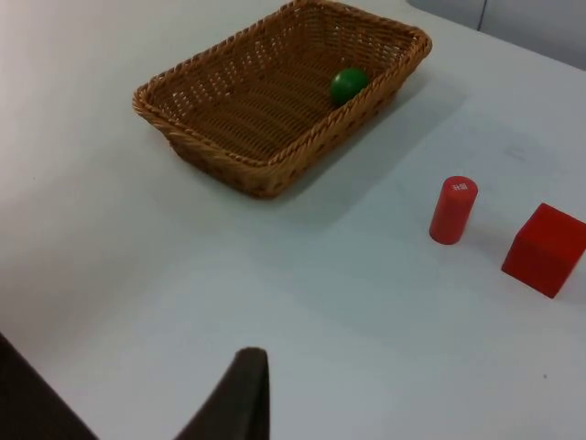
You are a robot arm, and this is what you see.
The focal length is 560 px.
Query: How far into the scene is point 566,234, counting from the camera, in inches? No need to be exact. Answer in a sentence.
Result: From the lens, point 566,234 is about 18 in away.
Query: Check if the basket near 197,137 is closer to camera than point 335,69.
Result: Yep
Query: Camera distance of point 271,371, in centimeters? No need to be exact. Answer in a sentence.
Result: The distance between the lens and point 271,371 is 42 cm.
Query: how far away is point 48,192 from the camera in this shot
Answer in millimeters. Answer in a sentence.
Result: Measured from the camera, point 48,192 is 555 mm away.
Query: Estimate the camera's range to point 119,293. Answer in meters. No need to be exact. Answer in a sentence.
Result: The camera sees point 119,293 at a depth of 0.47 m.
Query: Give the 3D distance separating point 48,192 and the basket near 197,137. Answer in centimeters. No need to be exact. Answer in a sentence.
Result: The segment joining point 48,192 and the basket near 197,137 has a length of 17 cm.
